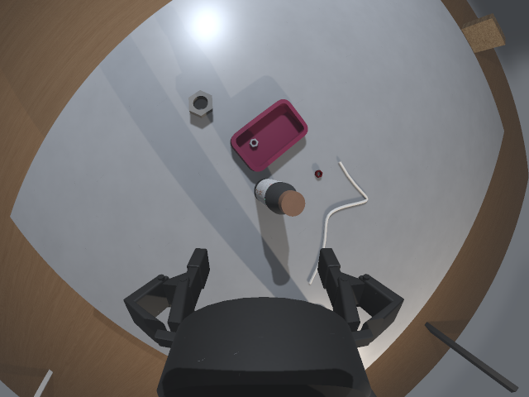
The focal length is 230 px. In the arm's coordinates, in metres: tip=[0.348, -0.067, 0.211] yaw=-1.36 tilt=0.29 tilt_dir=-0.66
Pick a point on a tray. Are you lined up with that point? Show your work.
Tray: pixel (269, 135)
Where the gripper would land: (233, 205)
Gap right in the image ~ 0.062 m
Gap up in the image ~ 0.122 m
Image right, in the arm's axes = (cos(yaw), sin(yaw)) = (cos(-1.36), sin(-1.36)) = (0.209, -0.978)
Image up, in the arm's axes = (-sin(yaw), cos(yaw)) = (0.978, 0.209)
Move = gap right * image right + gap up * image up = 0.062 * (0.209, -0.978) + 0.122 * (0.978, 0.209) = (0.132, -0.035) m
Goal = tip + move = (0.348, -0.067) + (0.132, -0.035) = (0.480, -0.102) m
Distance to move = sqrt(0.132**2 + (-0.035)**2) = 0.137 m
Lined up (within 0.02 m)? 0.137 >= 0.02, so no
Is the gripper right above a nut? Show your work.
Nut: pixel (255, 141)
Where the gripper would land: (233, 205)
Gap right in the image ~ 0.037 m
Gap up in the image ~ 0.110 m
Image right, in the arm's axes = (cos(yaw), sin(yaw)) = (cos(-1.36), sin(-1.36)) = (0.209, -0.978)
Image up, in the arm's axes = (-sin(yaw), cos(yaw)) = (0.978, 0.209)
Move = gap right * image right + gap up * image up = 0.037 * (0.209, -0.978) + 0.110 * (0.978, 0.209) = (0.115, -0.013) m
Goal = tip + move = (0.348, -0.067) + (0.115, -0.013) = (0.463, -0.080) m
Distance to move = sqrt(0.115**2 + (-0.013)**2) = 0.116 m
Lined up (within 0.02 m)? 0.116 >= 0.02, so no
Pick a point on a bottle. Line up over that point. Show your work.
Bottle: pixel (279, 197)
Where the gripper would land: (233, 205)
Gap right in the image ~ 0.045 m
Gap up in the image ~ 0.031 m
Image right, in the arm's axes = (cos(yaw), sin(yaw)) = (cos(-1.36), sin(-1.36)) = (0.209, -0.978)
Image up, in the arm's axes = (-sin(yaw), cos(yaw)) = (0.978, 0.209)
Move = gap right * image right + gap up * image up = 0.045 * (0.209, -0.978) + 0.031 * (0.978, 0.209) = (0.040, -0.038) m
Goal = tip + move = (0.348, -0.067) + (0.040, -0.038) = (0.388, -0.105) m
Distance to move = sqrt(0.040**2 + (-0.038)**2) = 0.055 m
Lined up to begin with (within 0.02 m)? 0.055 >= 0.02, so no
